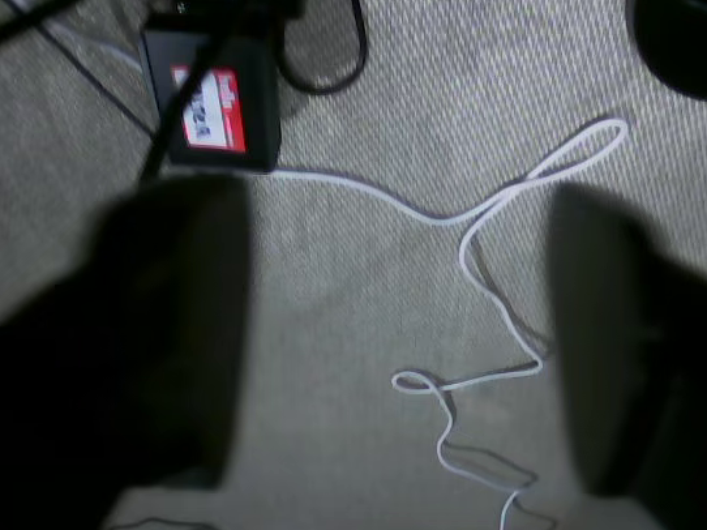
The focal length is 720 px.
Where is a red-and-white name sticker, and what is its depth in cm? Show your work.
Pixel: (211, 116)
Opposite edges: (206, 76), (216, 149)
Apparent size = √((216 - 206)² + (149 - 76)²) = 74 px
Actual size ≈ 5.9 cm
Depth = focal length × actual size / apparent size = 720 × 5.9 / 74 = 57.4 cm
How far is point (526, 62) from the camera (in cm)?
60.7
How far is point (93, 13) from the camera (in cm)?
57.9
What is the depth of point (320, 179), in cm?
70.1
